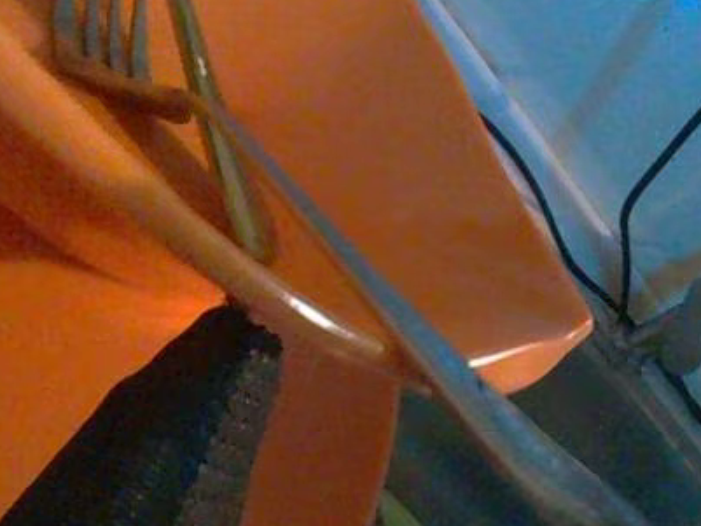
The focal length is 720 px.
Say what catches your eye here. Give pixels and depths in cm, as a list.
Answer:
- fork (90, 23): 16.9 cm

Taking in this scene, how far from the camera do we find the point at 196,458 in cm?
7.2

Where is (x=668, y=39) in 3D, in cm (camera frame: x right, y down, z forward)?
(19.1, -13.5, 40.9)

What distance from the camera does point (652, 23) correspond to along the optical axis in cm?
40.7

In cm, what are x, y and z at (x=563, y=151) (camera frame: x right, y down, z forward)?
(14.5, -7.6, 46.9)

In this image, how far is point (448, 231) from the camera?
193 millimetres

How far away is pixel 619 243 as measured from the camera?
487 millimetres

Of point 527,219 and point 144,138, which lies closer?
point 144,138

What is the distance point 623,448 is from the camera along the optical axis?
1.573ft

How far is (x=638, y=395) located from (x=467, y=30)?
27.0 centimetres

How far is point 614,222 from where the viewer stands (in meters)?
0.480

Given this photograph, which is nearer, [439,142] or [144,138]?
[144,138]

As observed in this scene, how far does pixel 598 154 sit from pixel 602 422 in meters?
0.185

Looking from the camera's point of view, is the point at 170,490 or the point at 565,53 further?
the point at 565,53

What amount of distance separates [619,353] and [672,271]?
0.073m

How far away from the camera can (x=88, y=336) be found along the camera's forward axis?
138 millimetres

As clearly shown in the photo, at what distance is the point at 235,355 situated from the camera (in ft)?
0.278
